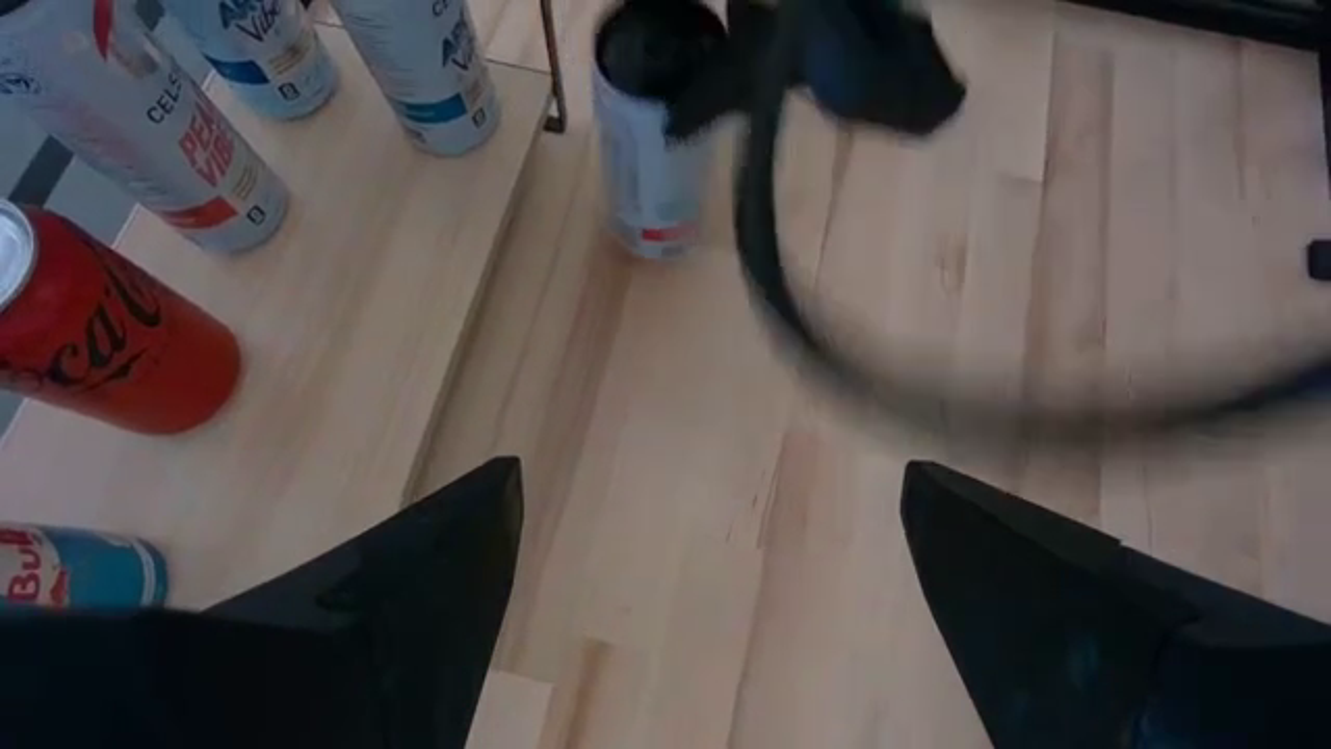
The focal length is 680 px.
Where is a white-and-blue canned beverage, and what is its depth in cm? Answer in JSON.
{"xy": [412, 34], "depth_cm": 30.1}
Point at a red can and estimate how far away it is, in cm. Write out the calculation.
Location: (117, 352)
Edges: (79, 413), (128, 262)
Size in the image = √((128 − 79)² + (413 − 262)²) = 159 px
Physical size ≈ 6.5 cm
Distance = focal length × physical size / size in the image = 680 × 6.5 / 159 = 27.8 cm
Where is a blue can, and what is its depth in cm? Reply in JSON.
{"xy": [67, 569], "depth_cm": 25.6}
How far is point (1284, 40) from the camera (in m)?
0.491
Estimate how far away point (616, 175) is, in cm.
31.7
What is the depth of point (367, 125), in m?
0.391
